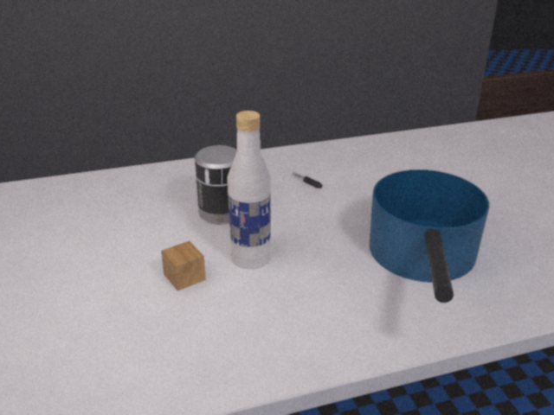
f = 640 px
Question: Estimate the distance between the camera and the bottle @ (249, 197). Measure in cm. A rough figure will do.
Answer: Approximately 87 cm.

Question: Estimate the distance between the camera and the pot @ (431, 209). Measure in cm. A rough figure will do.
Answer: Approximately 103 cm.

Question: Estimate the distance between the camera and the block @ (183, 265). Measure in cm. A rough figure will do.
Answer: Approximately 88 cm.

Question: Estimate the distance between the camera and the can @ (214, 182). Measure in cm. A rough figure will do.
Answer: Approximately 99 cm.

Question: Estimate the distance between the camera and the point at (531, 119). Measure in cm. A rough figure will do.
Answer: Approximately 140 cm.

